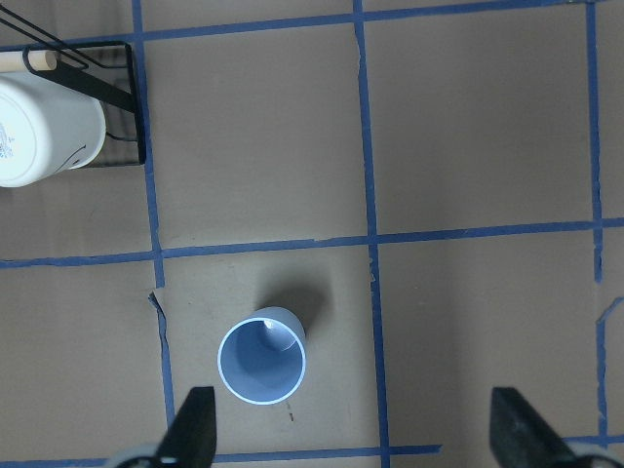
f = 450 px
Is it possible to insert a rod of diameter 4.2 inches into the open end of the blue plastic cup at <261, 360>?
No
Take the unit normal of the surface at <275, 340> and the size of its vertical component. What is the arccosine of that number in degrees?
1
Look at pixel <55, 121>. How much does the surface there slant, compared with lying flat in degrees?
85
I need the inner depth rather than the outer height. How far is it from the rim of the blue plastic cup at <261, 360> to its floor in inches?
4.1
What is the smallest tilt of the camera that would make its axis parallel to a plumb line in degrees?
4
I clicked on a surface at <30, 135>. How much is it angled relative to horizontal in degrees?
19
